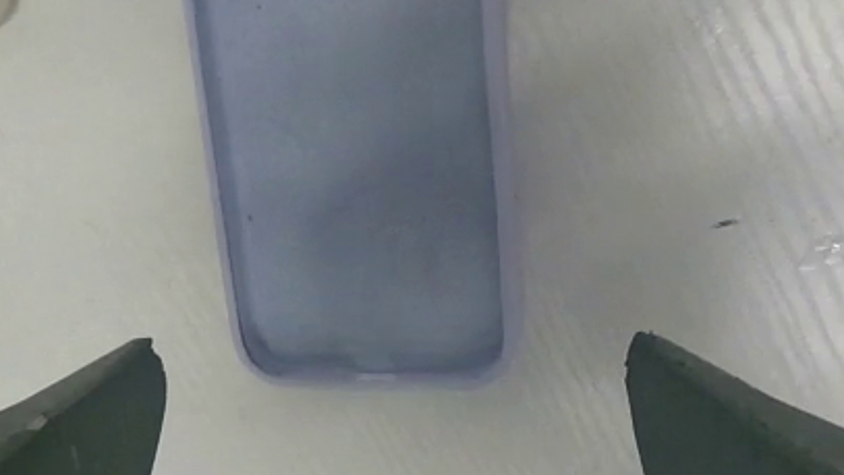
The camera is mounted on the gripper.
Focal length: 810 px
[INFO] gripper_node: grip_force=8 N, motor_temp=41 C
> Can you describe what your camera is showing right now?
An empty bluish-lavender phone case lies open side up on a pale, grained surface, with two dark gripper fingers at the bottom corners.
> Where does the lavender case near (347, 59) sit, left or right, with respect to the gripper?
Left
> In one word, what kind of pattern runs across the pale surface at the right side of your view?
Lines
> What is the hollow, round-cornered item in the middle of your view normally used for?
protecting a phone
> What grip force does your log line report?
8 N
> How far away does the lavender case near (347, 59) sit from the point where this was shot (mm)?
194 millimetres
